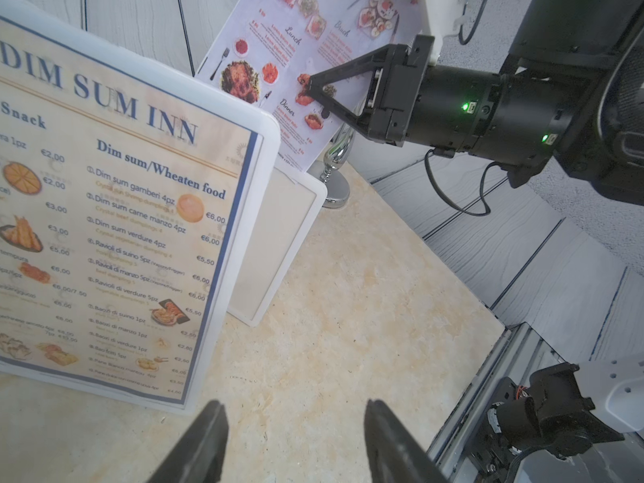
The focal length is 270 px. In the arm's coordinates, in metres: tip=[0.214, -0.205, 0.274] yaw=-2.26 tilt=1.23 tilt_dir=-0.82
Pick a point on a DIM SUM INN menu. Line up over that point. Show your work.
DIM SUM INN menu: at (87, 173)
Where the gripper would land: (199, 479)
Offset right in the image ≈ -0.126 m
Offset up in the image ≈ 0.126 m
Image right, in the arm's axes = (cos(yaw), sin(yaw)) = (cos(-2.26), sin(-2.26)) = (-0.636, -0.772)
Image up, in the arm's axes = (-sin(yaw), cos(yaw)) = (0.772, -0.636)
Move = offset right × image right + offset up × image up = -0.126 × (-0.636, -0.772) + 0.126 × (0.772, -0.636) = (0.177, 0.017) m
Target = tip + move = (0.214, -0.205) + (0.177, 0.017) = (0.391, -0.188) m
Distance to move = √(0.177² + 0.017²) = 0.178 m
Already lined up (within 0.02 m)? 0.178 ≥ 0.02, so no
